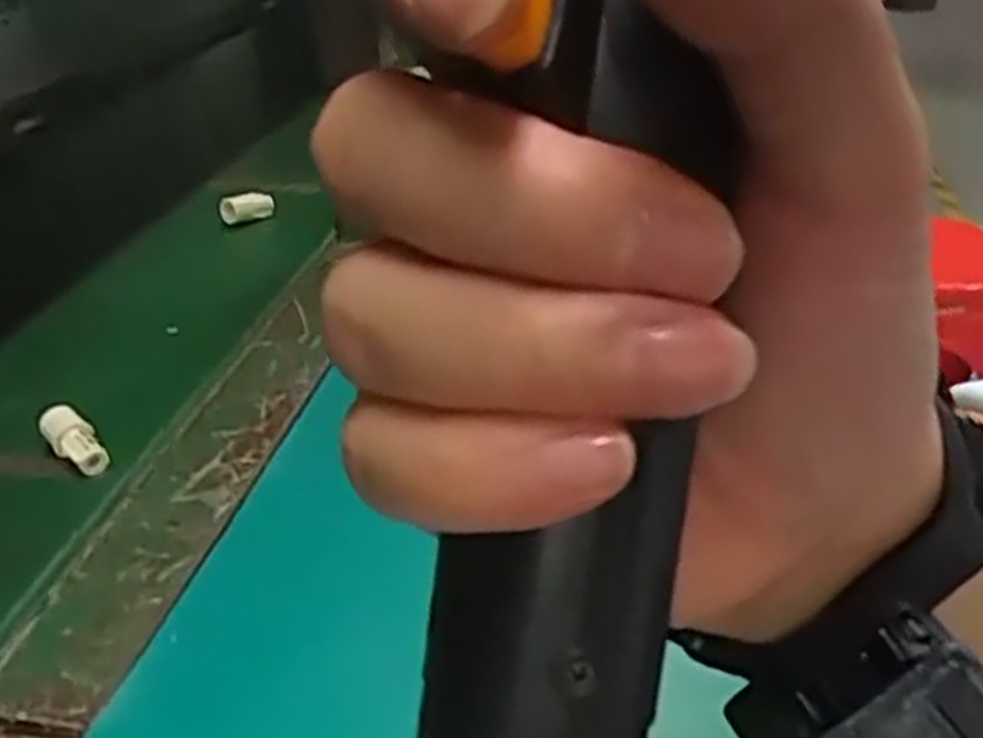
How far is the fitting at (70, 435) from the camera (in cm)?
51.1
